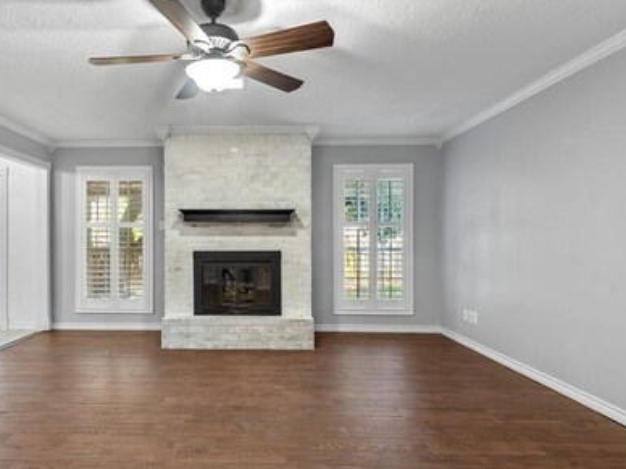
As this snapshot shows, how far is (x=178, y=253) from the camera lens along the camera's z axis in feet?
18.3

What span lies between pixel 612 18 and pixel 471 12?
0.88 meters

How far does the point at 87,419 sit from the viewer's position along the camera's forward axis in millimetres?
2967

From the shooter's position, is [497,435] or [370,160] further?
[370,160]

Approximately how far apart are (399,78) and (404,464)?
3.00 meters

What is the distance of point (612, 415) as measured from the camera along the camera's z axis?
353 centimetres

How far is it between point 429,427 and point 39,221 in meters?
5.46

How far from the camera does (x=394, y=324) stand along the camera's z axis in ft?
21.8

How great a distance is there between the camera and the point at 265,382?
13.3 ft

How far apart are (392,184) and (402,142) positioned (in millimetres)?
557

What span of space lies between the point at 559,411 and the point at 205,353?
3.24 meters

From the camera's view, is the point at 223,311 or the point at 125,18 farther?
the point at 223,311

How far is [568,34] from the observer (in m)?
3.52

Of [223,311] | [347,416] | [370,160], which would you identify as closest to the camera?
[347,416]

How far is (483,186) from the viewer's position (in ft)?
18.2

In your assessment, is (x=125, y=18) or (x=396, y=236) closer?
(x=125, y=18)

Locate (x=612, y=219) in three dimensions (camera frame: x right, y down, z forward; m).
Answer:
(1.97, -0.08, 3.63)

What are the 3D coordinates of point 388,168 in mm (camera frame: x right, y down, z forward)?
(942, -862, 6703)

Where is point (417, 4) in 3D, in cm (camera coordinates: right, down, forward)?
(56, -130, 295)

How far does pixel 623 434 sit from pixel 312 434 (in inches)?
75.7

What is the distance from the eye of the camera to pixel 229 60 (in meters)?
2.76

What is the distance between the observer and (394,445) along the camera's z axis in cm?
285

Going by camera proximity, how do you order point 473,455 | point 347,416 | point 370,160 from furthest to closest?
point 370,160, point 347,416, point 473,455
